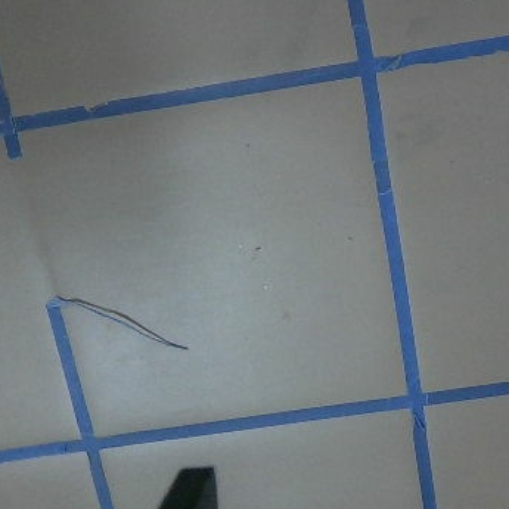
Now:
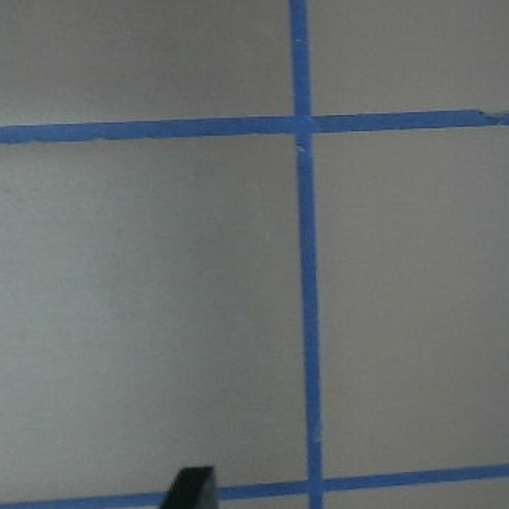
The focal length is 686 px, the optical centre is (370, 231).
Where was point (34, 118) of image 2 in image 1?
[499, 31]
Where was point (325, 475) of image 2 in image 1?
out of view
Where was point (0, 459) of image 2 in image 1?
[463, 346]
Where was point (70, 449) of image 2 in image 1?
out of view
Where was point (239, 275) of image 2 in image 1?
out of view
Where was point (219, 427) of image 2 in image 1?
out of view
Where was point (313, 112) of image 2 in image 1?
out of view
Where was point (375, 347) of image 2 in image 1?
out of view
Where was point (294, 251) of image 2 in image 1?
out of view
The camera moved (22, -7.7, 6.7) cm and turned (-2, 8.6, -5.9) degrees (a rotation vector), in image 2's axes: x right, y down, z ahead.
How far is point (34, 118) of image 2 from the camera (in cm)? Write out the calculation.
In image 1: (499, 31)
Lens distortion: small
With the camera's turn undone = (499, 31) rotated by (2, -8.6, 5.9) degrees = (416, 18)
Parallax in x = 416 - 34 = 382 px
Pixels from centre = 416 - 370 = 46 px
Depth = (focal length * move right - pixels from centre * move ahead) / parallax = (686 * 22 - 46 * 6.7) / 382 = (15092 - 308.2) / 382 = 14783.8 / 382 = 38.7 cm
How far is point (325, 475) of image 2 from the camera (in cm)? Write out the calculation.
In image 1: out of view, so can't triangulate
Depth by eye: about 46.0 cm
